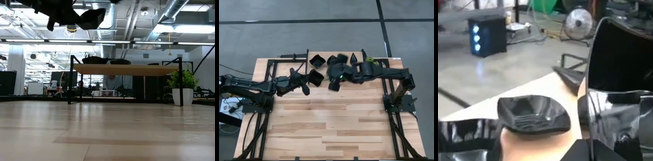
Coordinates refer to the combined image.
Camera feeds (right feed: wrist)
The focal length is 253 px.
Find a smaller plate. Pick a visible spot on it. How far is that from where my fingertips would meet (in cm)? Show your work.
Where the fingertips would meet: pixel (589, 153), depth ~ 11.0 cm
Smaller plate: pixel (534, 114), depth ~ 32.8 cm
Forward = object depth - fingertip depth = 32.8 - 11.0 = 21.8 cm
Right of the fingertips ~ -5.0 cm
Down from the fingertips ~ -1.2 cm
Distance = sqrt(forward**2 + right**2 + down**2) = sqrt(21.8**2 + (-5.0)**2 + (-1.2)**2) = 22.4 cm
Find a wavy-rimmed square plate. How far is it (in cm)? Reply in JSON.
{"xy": [452, 151], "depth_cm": 26.0}
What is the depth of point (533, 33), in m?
4.277
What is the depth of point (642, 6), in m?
3.868
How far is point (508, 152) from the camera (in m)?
0.291
